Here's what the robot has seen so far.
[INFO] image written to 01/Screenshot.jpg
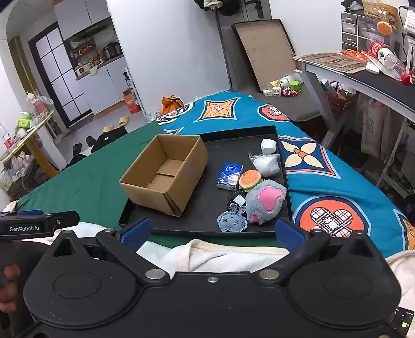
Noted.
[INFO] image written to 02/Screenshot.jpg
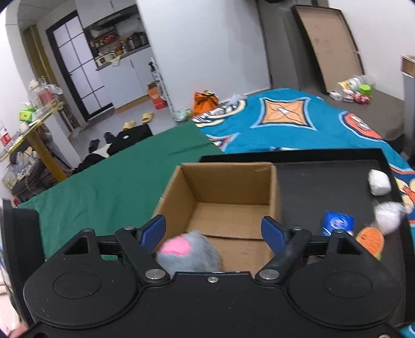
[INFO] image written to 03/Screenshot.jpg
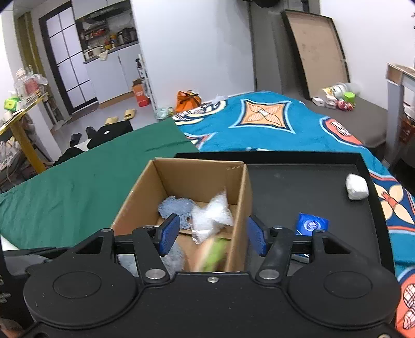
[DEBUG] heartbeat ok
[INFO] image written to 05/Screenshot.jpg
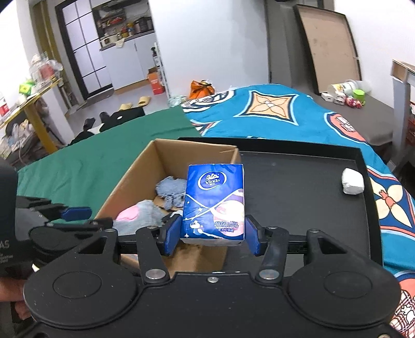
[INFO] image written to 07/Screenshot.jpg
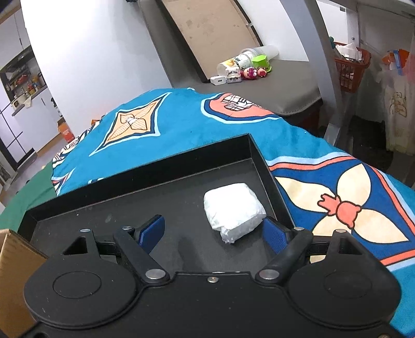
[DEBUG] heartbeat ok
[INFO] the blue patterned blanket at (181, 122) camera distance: 31 centimetres
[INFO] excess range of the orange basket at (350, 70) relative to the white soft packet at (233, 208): 14 centimetres
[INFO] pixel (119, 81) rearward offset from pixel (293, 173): 97 centimetres
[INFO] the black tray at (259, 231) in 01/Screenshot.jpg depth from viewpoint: 35 centimetres
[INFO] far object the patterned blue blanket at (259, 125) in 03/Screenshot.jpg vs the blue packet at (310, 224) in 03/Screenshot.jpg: The patterned blue blanket
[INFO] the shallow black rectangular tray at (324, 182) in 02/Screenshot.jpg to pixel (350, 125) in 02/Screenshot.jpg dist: 22 centimetres
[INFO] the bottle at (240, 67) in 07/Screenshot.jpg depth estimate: 51 centimetres
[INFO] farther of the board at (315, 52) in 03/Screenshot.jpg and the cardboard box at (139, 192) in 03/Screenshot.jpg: The board
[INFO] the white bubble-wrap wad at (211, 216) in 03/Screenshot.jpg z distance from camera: 25 centimetres
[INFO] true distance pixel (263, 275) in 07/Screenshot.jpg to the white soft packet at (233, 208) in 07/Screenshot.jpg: 8 centimetres
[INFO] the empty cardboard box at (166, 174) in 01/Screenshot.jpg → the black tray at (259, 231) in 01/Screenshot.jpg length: 29 centimetres
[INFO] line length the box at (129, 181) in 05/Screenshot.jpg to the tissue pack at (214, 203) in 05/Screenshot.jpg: 17 centimetres
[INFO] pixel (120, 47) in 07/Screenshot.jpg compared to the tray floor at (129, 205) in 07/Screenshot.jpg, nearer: The tray floor at (129, 205) in 07/Screenshot.jpg
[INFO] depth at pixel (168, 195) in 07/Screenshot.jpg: 19 centimetres
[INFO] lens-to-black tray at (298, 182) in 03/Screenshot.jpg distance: 32 centimetres
